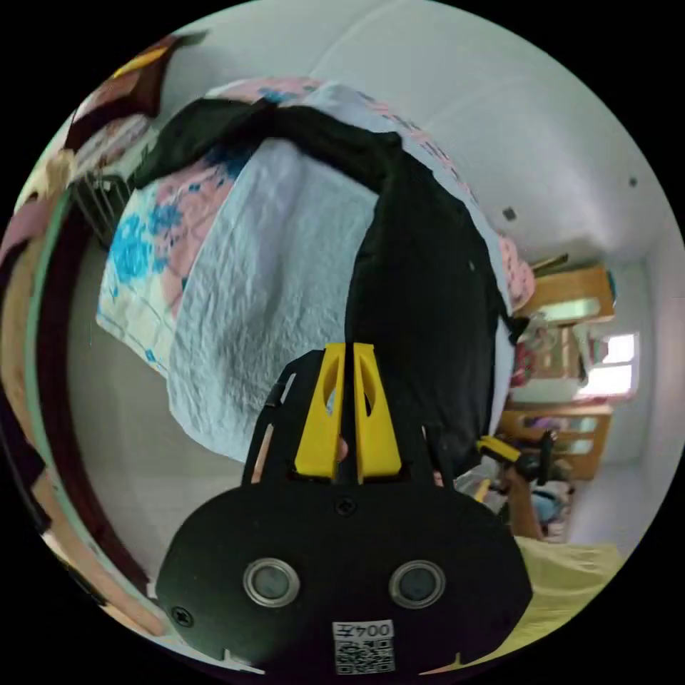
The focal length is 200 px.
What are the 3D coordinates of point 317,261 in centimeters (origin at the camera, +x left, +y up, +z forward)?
(4.0, 12.4, 26.9)

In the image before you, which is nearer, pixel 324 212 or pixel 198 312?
pixel 198 312

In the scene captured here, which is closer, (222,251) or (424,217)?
(222,251)

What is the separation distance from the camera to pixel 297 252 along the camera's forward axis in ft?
0.817

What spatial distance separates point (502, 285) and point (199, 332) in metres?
1.245

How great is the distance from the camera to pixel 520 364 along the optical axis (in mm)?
2567

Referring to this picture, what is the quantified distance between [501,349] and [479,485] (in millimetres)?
1315

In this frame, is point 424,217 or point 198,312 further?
point 424,217

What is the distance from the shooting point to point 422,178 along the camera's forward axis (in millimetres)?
452

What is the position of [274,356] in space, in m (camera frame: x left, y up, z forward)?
(0.088, -0.009, 0.239)

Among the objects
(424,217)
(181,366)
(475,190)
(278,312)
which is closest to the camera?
(181,366)

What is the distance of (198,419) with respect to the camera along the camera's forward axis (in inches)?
7.41

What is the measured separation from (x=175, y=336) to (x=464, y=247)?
2.490ft

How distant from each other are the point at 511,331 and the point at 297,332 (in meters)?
1.182

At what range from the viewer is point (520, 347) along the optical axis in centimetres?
247.2

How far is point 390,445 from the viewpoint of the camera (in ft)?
0.224

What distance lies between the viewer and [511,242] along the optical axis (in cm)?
142.7

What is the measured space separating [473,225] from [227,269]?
0.905m

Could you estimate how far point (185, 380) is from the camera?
0.577 feet

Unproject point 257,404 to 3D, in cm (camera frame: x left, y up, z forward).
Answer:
(10.6, -6.6, 22.3)

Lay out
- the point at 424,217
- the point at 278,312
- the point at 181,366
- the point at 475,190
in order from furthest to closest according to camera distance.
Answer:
the point at 475,190, the point at 424,217, the point at 278,312, the point at 181,366

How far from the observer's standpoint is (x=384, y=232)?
338 millimetres

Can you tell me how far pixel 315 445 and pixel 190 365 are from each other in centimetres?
19.2
